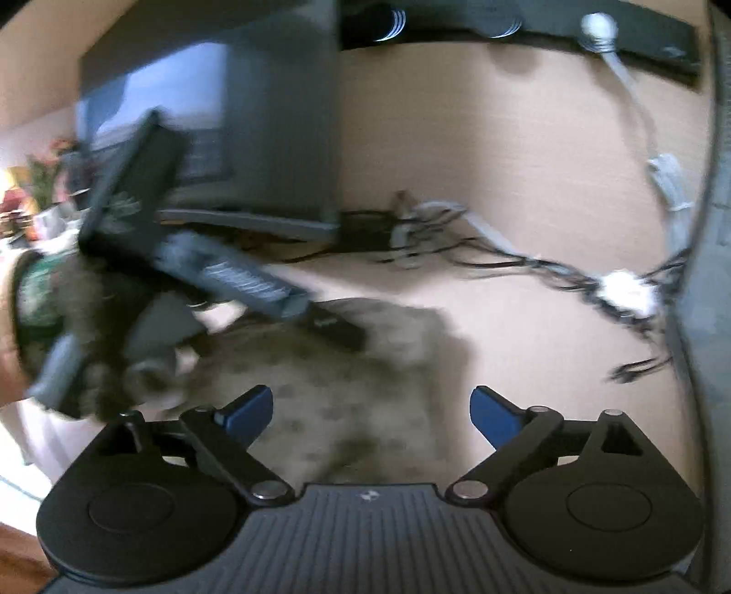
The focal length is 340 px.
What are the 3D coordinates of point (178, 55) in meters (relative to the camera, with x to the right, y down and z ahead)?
(-0.221, -0.306, 0.274)

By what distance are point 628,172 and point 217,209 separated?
490 millimetres

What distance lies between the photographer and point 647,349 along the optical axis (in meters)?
0.273

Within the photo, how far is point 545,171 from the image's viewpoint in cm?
34.4

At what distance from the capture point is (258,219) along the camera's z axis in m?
0.333

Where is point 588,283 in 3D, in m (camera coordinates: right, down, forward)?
(0.274, -0.035, 0.355)

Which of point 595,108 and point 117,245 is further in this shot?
point 595,108

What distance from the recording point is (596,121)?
10.94 inches

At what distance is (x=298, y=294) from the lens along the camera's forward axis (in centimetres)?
14.3

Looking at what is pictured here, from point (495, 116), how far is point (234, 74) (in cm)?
29.4

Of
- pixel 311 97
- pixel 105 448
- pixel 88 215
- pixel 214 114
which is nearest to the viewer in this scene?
pixel 105 448

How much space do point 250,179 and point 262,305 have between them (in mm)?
231

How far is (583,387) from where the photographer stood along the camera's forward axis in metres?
0.254

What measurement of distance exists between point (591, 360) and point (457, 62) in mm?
364

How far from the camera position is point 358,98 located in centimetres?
40.0

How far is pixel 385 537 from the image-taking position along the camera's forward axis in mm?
46

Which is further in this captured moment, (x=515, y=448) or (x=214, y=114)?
(x=214, y=114)

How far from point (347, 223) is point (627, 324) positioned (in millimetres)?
388

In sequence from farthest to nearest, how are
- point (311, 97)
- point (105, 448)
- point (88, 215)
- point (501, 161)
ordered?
point (501, 161) > point (311, 97) > point (88, 215) > point (105, 448)

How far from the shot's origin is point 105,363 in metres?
0.144

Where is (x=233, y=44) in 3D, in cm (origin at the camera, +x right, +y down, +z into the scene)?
(-13.0, -26.5, 24.2)

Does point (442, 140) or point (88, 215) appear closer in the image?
point (88, 215)

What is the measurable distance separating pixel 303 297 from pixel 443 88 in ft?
1.169
